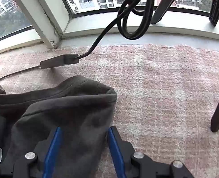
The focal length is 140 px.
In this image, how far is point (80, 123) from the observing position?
0.124 metres

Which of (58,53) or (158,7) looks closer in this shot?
(158,7)

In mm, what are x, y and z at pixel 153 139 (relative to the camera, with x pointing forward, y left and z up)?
(116, -42, -45)

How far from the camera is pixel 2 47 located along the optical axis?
0.847 feet

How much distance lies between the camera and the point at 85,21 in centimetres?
21.1

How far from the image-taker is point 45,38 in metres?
0.201

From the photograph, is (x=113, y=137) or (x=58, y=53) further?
(x=58, y=53)

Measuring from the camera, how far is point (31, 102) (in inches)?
5.64

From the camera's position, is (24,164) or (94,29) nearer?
(24,164)

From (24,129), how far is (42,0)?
18.5 centimetres

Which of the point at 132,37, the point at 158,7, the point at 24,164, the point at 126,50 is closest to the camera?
the point at 24,164

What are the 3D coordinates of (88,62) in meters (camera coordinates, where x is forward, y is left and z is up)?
(0.183, 0.028, 0.036)

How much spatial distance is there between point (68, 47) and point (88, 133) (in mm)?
154

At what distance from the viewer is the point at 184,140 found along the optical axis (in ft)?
0.354

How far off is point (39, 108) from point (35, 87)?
0.245 ft

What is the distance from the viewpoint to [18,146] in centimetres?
10.8

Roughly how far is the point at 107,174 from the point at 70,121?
0.201 ft

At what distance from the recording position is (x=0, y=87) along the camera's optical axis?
0.180 metres

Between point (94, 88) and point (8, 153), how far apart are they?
12.2cm

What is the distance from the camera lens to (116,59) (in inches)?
6.91

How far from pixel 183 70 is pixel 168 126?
7.0cm

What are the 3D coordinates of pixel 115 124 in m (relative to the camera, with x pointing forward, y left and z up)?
(0.131, -0.007, -0.034)

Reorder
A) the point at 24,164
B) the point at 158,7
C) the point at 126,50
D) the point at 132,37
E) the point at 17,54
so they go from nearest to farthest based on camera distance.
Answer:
the point at 24,164 < the point at 132,37 < the point at 158,7 < the point at 126,50 < the point at 17,54
